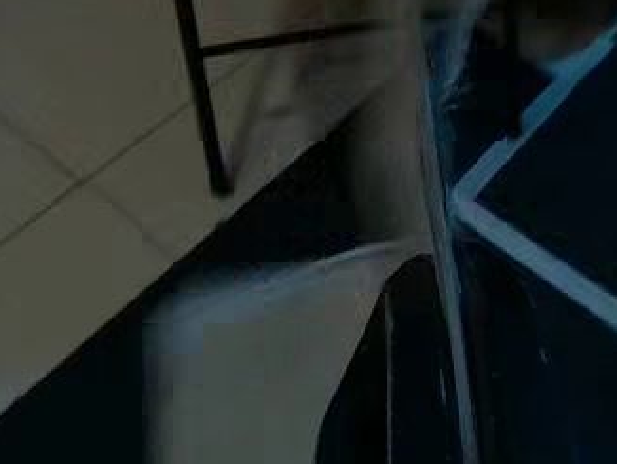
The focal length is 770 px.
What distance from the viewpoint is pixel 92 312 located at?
0.840 meters

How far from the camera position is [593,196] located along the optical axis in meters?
0.886

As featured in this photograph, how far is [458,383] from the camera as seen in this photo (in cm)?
7.4

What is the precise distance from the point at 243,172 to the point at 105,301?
21.3 centimetres

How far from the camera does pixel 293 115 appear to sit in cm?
97.1

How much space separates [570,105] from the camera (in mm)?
963

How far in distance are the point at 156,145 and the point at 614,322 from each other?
0.569 meters

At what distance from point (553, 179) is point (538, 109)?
0.113 metres

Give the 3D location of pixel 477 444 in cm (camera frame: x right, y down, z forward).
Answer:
(1.5, 1.9, 6.9)

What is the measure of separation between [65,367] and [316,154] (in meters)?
0.359

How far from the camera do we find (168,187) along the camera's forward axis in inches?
36.30

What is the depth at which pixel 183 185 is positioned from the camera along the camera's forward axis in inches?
36.32

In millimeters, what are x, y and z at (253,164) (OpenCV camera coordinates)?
(-65, -81, 930)

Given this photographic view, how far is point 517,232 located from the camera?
86.2 cm

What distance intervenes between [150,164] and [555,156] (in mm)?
490

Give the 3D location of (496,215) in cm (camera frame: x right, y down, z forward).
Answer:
(21.7, -1.8, 87.5)

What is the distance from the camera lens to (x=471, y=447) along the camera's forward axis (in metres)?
0.069

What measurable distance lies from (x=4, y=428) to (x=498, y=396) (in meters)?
0.784
